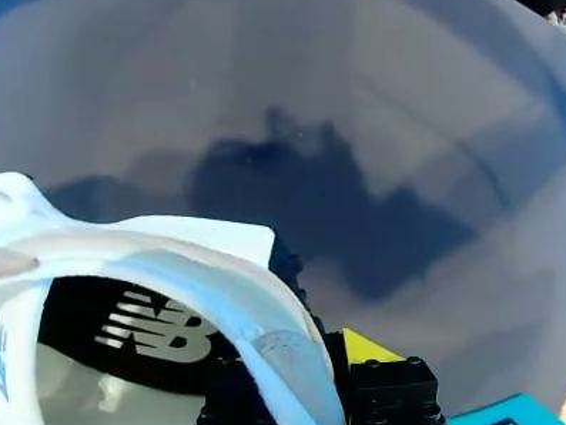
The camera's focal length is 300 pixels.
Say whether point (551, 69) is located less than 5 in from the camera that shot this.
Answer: no
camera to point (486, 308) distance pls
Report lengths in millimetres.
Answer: approx. 301 mm
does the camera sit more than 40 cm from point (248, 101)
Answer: no
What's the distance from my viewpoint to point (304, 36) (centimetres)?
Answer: approx. 26.7 cm
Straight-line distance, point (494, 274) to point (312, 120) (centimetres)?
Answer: approx. 28.3 cm
